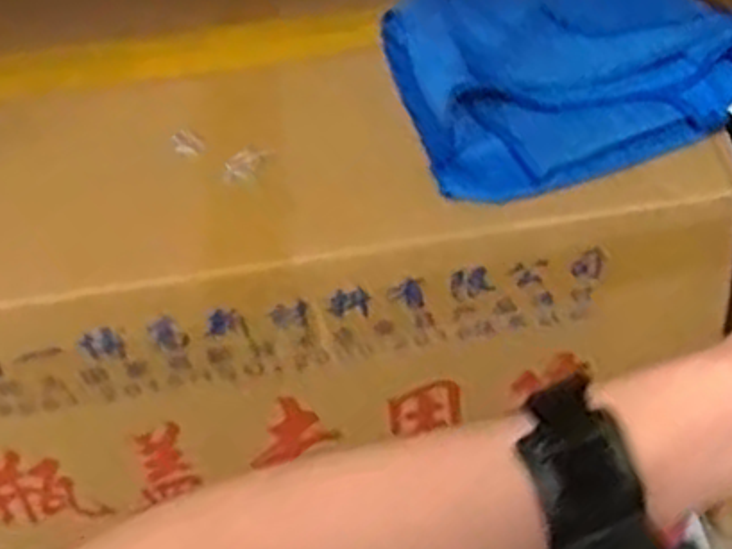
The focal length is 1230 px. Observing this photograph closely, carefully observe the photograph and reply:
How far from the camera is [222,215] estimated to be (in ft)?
2.312

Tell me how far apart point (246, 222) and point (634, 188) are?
0.218 meters

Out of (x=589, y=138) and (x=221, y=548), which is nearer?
(x=221, y=548)

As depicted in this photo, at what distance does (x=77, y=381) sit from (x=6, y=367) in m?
0.038

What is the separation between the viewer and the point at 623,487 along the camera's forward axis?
0.397 m

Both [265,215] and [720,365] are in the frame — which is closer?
[720,365]

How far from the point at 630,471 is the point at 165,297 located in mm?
351

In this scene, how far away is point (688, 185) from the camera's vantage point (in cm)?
67.1

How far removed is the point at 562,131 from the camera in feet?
2.248

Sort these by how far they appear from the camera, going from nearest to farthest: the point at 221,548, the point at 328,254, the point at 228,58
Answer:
the point at 221,548 → the point at 328,254 → the point at 228,58

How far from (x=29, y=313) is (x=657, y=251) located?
13.76 inches

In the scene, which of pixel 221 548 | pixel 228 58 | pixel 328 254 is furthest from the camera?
pixel 228 58

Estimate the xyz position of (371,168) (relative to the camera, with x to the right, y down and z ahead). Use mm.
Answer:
(4, -61, 714)

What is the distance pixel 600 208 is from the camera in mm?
674

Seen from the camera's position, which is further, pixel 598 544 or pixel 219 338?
pixel 219 338

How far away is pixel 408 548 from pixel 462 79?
0.346 metres

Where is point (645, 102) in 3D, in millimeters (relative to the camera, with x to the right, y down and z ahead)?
(158, -98, 684)

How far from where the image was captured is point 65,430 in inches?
30.40

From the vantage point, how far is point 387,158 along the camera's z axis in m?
0.718

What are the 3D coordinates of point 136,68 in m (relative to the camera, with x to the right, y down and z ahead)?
(-0.143, -0.131, 0.807)

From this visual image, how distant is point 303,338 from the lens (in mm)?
709

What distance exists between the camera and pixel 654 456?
0.400 metres

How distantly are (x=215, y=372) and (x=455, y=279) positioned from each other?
0.149 m
